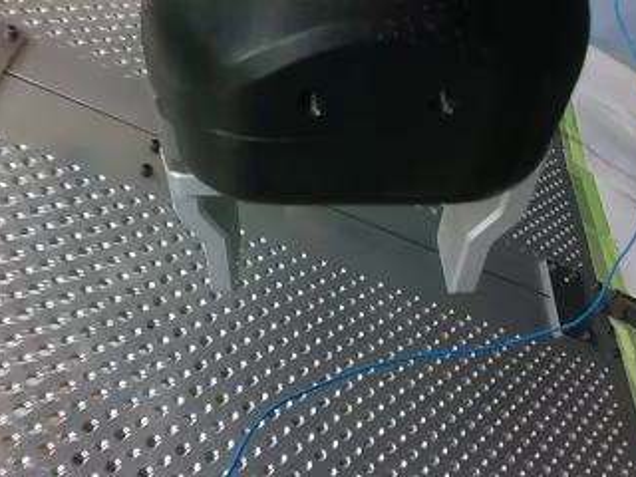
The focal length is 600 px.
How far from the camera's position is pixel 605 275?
2.453 ft

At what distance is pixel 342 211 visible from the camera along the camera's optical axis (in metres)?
0.585

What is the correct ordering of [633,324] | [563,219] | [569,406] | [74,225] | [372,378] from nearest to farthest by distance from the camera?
[74,225] → [372,378] → [569,406] → [633,324] → [563,219]

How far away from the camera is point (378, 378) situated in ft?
1.618

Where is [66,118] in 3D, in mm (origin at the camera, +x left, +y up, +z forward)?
(204, 98, 488)

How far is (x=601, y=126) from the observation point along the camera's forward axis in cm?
100.2

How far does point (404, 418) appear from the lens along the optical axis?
19.01 inches

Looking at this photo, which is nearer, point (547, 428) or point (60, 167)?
point (60, 167)

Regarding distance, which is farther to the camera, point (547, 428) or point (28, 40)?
point (547, 428)

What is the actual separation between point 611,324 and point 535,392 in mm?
180

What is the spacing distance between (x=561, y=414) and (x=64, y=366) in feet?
1.460

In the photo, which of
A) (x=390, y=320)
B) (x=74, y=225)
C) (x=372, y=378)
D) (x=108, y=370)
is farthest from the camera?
(x=390, y=320)

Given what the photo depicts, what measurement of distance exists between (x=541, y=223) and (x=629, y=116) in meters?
0.483

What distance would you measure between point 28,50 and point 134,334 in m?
0.271

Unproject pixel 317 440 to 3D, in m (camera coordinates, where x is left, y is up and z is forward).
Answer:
(0.001, -0.146, 0.435)

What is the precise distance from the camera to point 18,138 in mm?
455

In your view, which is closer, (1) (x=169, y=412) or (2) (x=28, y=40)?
(1) (x=169, y=412)

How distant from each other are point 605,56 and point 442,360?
0.912 metres

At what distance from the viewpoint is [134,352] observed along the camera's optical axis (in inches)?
15.90

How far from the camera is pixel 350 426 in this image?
45.5 centimetres

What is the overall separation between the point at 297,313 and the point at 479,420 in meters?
0.185

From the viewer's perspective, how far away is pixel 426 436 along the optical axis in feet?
1.586

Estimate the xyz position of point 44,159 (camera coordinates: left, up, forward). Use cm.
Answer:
(20.8, 6.0, 45.6)
